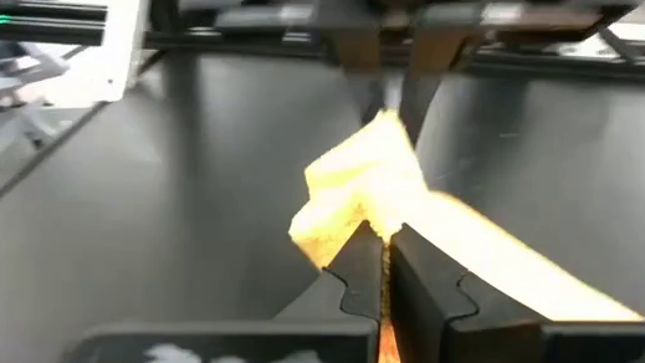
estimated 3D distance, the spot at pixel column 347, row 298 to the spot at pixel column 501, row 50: 38.3 cm
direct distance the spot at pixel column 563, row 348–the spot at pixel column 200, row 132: 29.0 cm
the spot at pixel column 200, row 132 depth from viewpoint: 29.8 cm
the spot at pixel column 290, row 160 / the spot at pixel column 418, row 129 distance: 11.7 cm
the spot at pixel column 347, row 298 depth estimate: 6.4 cm
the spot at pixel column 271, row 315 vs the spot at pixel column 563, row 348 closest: the spot at pixel column 563, row 348
